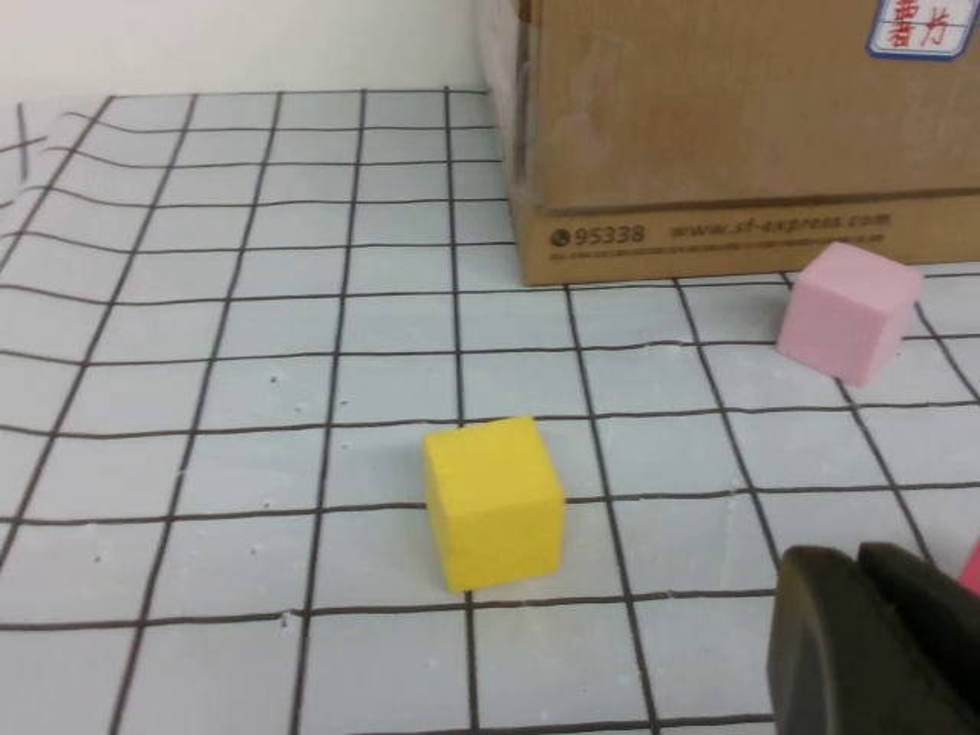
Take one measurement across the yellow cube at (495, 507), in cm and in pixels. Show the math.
Actual span: about 4.9 cm
Edges: (480, 424), (510, 582)
Span in the image = sqrt((510 - 480)^2 + (582 - 424)^2) = 161 px
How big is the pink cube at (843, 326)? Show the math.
Actual span: about 4.8 cm
Edges: (826, 372), (871, 253)
Span in the image = sqrt((871 - 826)^2 + (372 - 253)^2) = 127 px
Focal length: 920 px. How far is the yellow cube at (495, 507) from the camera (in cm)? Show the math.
Depth = focal length * actual span / span in the image = 920 * 4.9 / 161 = 28.0 cm
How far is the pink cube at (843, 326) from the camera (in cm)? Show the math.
Depth = focal length * actual span / span in the image = 920 * 4.8 / 127 = 34.8 cm
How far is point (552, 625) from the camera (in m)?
0.272
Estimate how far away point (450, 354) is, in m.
0.369
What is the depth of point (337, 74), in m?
0.552
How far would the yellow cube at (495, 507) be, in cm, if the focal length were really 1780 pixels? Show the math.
Depth = focal length * actual span / span in the image = 1780 * 4.9 / 161 = 54.2 cm
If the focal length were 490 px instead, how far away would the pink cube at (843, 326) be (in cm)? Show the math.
Depth = focal length * actual span / span in the image = 490 * 4.8 / 127 = 18.5 cm
